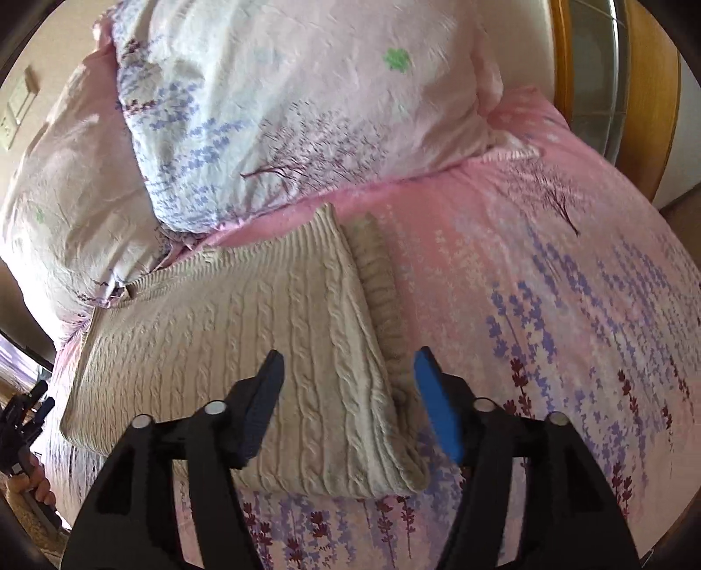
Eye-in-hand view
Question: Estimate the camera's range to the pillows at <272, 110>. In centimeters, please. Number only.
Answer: 18.8

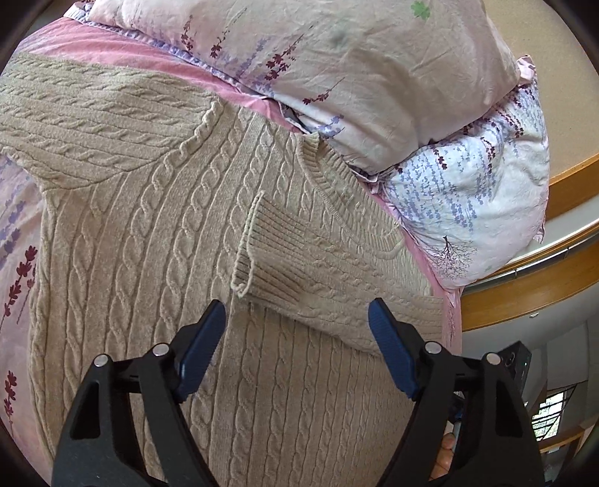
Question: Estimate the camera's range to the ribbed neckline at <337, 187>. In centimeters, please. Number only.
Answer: 25.9

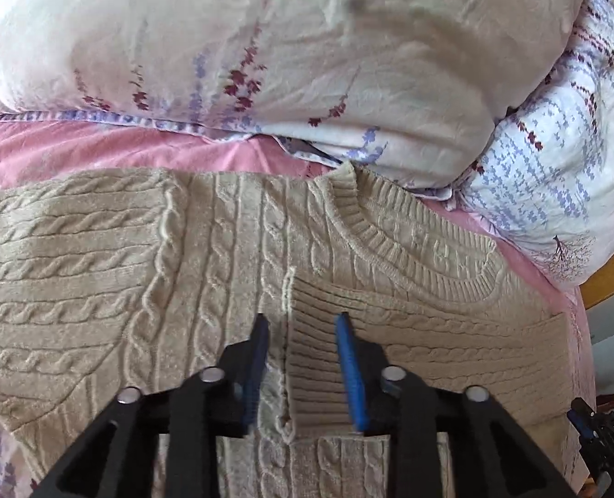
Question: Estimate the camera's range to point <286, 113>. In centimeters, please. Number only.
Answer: 15.8

